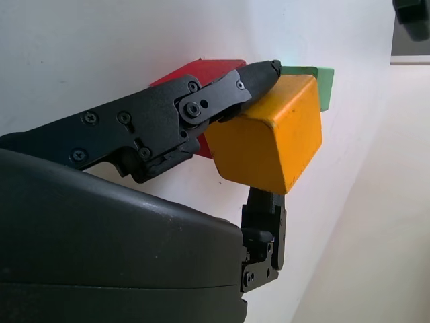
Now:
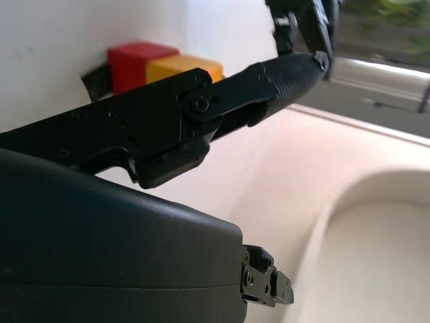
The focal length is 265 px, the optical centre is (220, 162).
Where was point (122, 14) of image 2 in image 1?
[151, 41]
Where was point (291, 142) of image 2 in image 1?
[405, 112]
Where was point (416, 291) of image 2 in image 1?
out of view
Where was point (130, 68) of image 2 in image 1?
hidden
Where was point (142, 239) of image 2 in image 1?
on the gripper
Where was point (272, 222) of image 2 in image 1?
[394, 219]
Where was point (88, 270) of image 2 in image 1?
on the gripper
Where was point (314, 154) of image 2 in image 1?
out of view
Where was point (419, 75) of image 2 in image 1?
out of view
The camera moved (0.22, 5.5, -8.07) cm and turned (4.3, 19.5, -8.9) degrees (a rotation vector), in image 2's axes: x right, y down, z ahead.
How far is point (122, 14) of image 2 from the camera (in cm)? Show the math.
Same point in image 1: (151, 41)
Lens distortion: small
With the camera's turn undone = (151, 41) rotated by (-4.3, -19.5, 8.9) degrees = (68, 31)
Shift in x = 68 - 122 = -54 px
Pixels from centre = 68 - 220 = -152 px
Depth = (focal length · move right - pixels from centre · move ahead) / shift = (265 · 0.22 - (-152) · (-8.07)) / (-54) = (58.3 - 1226.64) / (-54) = -1168.34 / (-54) = 21.6 cm
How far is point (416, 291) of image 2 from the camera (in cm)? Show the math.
Same point in image 1: out of view, so can't triangulate
Estimated depth ≈ 62.9 cm
